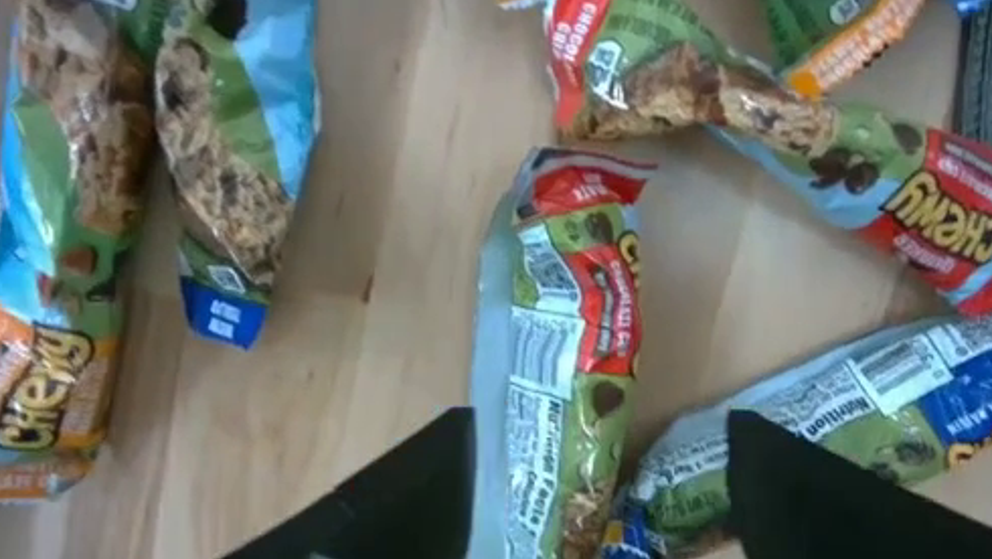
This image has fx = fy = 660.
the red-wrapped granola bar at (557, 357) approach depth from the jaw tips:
4.0 cm
